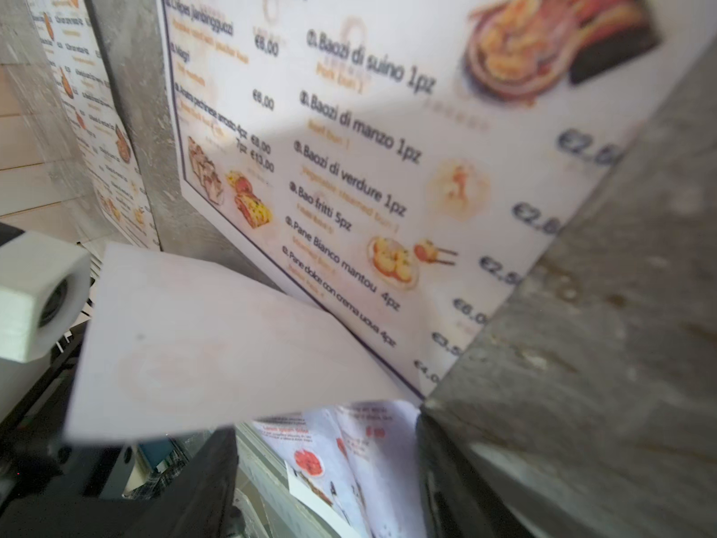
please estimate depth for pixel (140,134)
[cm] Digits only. 14.6
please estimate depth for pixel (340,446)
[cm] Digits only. 13.1
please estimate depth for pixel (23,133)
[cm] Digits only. 43.8
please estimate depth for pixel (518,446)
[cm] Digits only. 7.9
